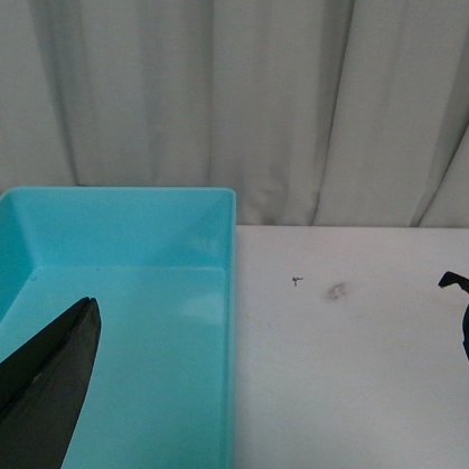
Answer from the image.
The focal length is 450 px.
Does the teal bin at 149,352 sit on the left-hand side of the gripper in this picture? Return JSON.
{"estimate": true}
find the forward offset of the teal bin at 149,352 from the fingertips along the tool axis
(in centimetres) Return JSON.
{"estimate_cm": 21.2}
